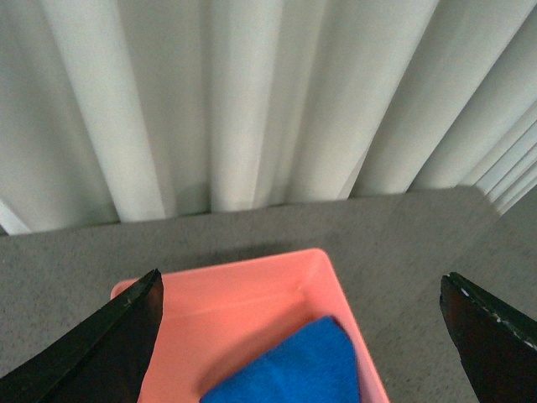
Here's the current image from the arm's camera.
gripper tip distance to the towel seen at (289,365) (centimeters) = 29.8
